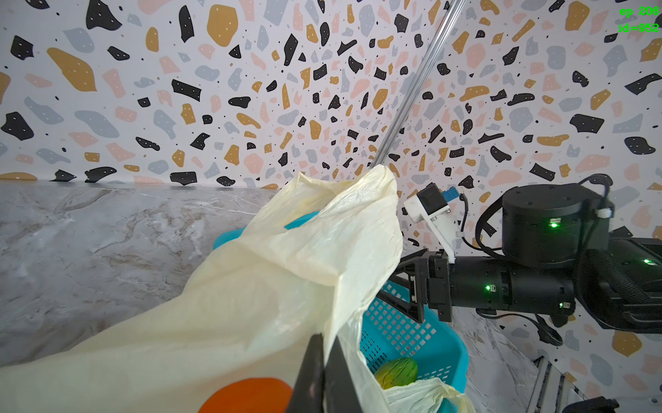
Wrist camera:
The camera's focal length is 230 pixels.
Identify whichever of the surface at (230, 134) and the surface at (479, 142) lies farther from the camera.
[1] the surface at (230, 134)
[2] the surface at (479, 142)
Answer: [2]
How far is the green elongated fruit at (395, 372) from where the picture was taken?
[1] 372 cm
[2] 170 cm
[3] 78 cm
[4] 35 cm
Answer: [4]
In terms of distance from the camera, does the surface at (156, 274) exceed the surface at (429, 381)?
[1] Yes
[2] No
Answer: [1]
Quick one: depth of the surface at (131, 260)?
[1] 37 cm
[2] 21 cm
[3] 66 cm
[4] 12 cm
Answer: [1]
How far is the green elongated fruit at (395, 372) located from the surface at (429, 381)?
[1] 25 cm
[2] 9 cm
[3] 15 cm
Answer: [2]
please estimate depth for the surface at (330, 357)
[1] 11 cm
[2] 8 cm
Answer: [2]
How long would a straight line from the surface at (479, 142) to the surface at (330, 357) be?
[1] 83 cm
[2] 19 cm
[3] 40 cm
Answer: [1]
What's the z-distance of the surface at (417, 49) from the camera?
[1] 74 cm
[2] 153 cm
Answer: [1]
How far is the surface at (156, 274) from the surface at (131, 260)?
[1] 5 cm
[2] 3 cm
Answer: [1]
